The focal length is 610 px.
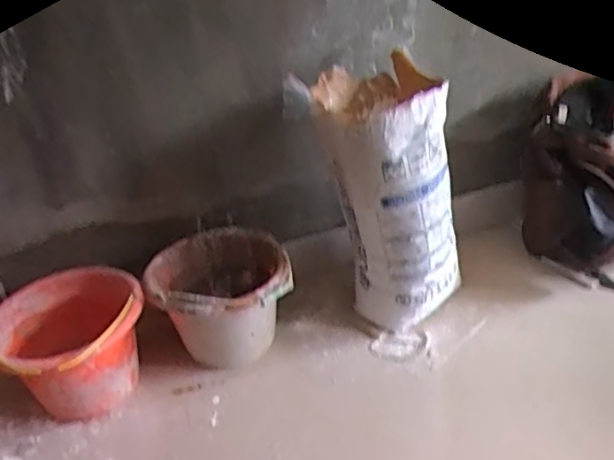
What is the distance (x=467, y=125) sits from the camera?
1.49 meters

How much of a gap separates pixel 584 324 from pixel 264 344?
26.34 inches

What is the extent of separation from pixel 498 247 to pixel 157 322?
2.903 ft

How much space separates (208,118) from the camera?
1.42 meters

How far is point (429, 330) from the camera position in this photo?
1.28 meters

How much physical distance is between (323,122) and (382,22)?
34.1cm

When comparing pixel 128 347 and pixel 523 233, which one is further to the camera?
pixel 523 233

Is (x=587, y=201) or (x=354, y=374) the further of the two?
(x=587, y=201)

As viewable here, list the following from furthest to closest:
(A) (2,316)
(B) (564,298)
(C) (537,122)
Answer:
(C) (537,122), (B) (564,298), (A) (2,316)

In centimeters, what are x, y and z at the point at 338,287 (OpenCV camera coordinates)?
(7.3, 13.5, 142.0)

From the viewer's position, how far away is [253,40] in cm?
126.4

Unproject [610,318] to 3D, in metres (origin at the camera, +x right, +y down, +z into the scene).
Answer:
(0.637, 0.186, 1.275)

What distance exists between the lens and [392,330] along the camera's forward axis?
130.5 centimetres

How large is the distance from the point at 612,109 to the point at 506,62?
33.3cm

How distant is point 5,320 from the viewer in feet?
4.05

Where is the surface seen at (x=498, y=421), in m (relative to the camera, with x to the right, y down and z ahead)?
(0.342, 0.342, 1.084)

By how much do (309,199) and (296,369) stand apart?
0.38 meters

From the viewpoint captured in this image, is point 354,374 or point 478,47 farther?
point 478,47

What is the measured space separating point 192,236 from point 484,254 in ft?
2.41

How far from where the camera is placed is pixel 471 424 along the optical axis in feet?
3.59

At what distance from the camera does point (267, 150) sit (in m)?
1.47

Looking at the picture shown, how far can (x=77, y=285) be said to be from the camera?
53.12 inches

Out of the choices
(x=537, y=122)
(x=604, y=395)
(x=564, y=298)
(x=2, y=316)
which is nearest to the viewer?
(x=604, y=395)
